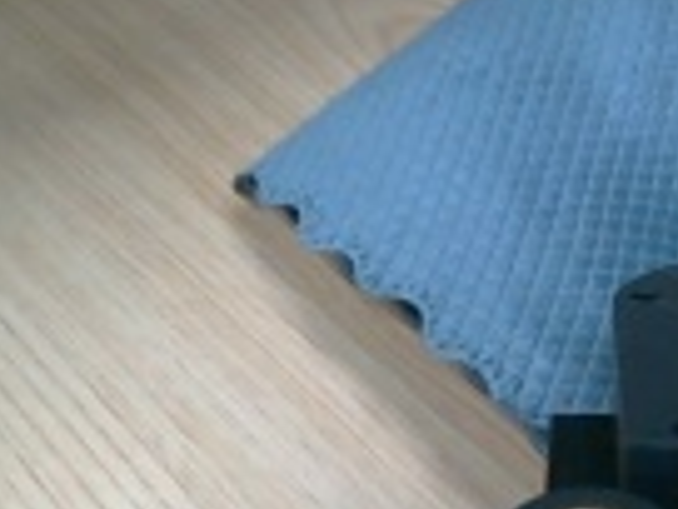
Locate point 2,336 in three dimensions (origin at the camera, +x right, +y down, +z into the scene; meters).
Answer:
(-0.045, 0.012, 0.168)

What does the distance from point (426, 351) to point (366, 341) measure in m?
0.010

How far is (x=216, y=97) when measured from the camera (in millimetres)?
192

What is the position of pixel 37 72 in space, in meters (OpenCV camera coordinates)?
(-0.050, -0.031, 0.208)

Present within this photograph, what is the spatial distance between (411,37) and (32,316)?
0.075m

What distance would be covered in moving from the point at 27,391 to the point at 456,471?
2.44 inches

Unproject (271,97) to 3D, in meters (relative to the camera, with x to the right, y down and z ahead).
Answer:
(-0.010, -0.026, 0.189)

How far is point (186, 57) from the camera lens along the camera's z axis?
0.661 ft

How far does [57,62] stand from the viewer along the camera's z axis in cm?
20.9

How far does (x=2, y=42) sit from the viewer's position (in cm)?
21.7

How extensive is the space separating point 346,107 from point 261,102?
0.95 inches

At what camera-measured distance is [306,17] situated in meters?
0.201

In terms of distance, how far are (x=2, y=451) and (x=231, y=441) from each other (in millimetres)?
30

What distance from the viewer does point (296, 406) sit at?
0.146 metres

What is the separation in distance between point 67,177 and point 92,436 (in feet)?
0.169

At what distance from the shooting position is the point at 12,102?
0.669 feet

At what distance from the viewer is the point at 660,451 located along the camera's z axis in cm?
7.4

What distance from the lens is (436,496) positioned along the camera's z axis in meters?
0.132
